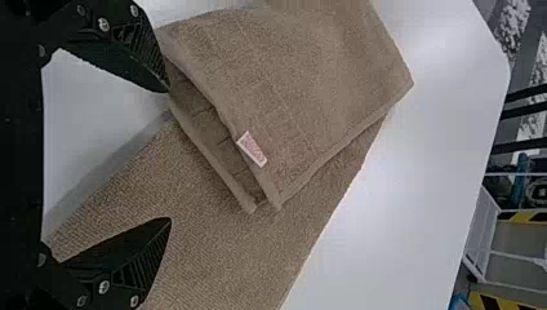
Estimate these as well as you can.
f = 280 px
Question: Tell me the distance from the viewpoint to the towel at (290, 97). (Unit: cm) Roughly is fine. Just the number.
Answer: 25

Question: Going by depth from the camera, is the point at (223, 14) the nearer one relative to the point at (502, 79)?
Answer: yep

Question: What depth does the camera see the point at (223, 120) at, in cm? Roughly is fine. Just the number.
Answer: 21

